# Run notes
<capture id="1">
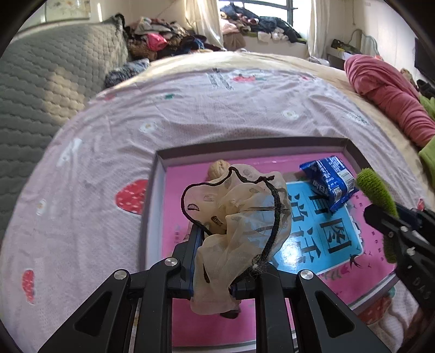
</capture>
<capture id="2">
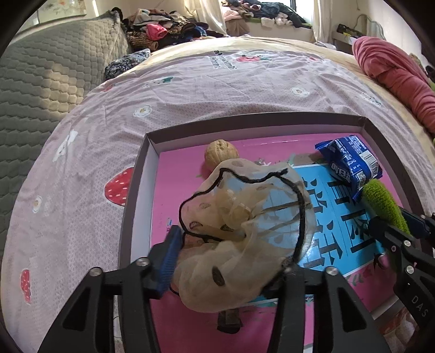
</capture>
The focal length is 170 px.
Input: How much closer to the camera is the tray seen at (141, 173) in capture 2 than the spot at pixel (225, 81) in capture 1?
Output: 28.0 cm
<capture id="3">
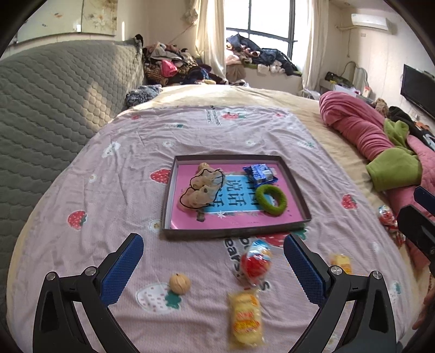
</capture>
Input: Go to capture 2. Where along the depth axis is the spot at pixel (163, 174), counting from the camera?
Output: 17.1 cm
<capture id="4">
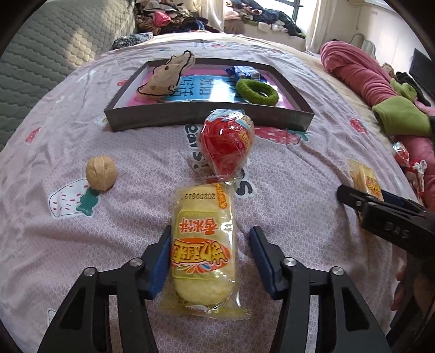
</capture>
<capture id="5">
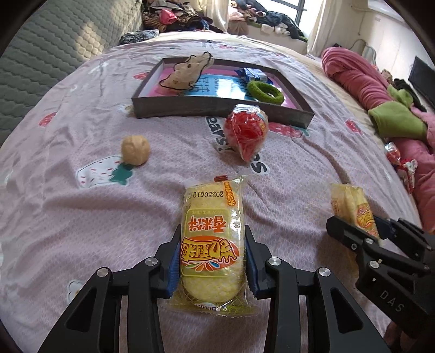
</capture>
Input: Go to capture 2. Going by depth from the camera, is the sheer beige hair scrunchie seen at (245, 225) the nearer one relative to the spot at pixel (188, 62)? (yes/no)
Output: Yes
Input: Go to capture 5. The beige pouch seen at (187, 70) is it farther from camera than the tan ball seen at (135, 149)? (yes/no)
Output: Yes
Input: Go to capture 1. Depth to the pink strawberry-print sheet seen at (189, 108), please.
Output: 31.0 cm
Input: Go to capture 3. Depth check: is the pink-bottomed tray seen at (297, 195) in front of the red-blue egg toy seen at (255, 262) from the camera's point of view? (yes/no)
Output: No
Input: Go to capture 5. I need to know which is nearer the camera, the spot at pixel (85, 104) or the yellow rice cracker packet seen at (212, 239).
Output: The yellow rice cracker packet seen at (212, 239)
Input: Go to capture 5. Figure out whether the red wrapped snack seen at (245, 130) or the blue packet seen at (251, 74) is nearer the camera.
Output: The red wrapped snack
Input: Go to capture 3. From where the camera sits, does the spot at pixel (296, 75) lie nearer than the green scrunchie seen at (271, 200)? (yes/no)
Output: No
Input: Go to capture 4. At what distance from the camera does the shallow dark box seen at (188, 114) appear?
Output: 19.7 cm
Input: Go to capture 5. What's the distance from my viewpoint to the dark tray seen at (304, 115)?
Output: 23.8 cm
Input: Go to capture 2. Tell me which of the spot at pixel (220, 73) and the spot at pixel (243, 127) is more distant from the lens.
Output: The spot at pixel (220, 73)
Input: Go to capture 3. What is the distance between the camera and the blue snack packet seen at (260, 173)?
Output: 41.0 cm
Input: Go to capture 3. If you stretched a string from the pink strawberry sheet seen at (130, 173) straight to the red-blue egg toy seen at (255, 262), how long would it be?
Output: 38.8 cm
